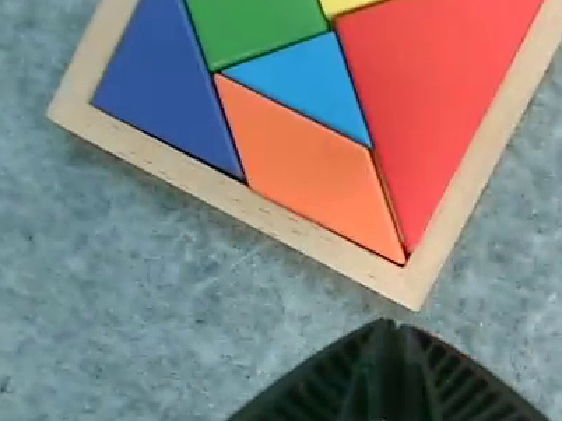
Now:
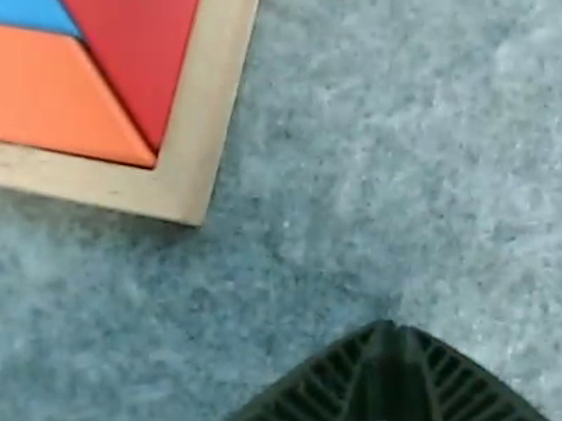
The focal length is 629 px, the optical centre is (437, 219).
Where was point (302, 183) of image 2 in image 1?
[500, 298]
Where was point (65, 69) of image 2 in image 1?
[356, 172]
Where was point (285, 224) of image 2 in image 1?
[480, 324]
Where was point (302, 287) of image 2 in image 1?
hidden
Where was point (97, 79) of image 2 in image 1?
[378, 187]
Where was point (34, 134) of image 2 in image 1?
[322, 216]
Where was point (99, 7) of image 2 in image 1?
[392, 130]
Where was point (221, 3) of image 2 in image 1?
[482, 149]
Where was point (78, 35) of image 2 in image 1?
[371, 148]
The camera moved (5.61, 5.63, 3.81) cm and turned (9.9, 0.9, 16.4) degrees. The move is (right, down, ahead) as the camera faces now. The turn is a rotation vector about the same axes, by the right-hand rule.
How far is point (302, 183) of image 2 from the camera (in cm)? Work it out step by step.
Same point in image 1: (500, 298)
Lens distortion: small
Corrected for the turn = (500, 298) rotated by (-9.9, -0.9, -16.4) degrees = (528, 390)
Shift in x = 528 − 302 = 226 px
Pixels from centre = 528 − 437 = 91 px
Depth = (focal length × move right − pixels from centre × move ahead) / shift = (629 × 5.61 − 91 × 3.81) / 226 = (3528.69 − 346.71) / 226 = 3181.98 / 226 = 14.1 cm
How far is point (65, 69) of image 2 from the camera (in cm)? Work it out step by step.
Same point in image 1: (356, 172)
Lens distortion: small
Corrected for the turn = (356, 172) rotated by (-9.9, -0.9, -16.4) degrees = (351, 306)
Shift in x = 351 − 65 = 286 px
Pixels from centre = 351 − 437 = -86 px
Depth = (focal length × move right − pixels from centre × move ahead) / shift = (629 × 5.61 − (-86) × 3.81) / 286 = (3528.69 − (-327.66)) / 286 = 3856.35 / 286 = 13.5 cm
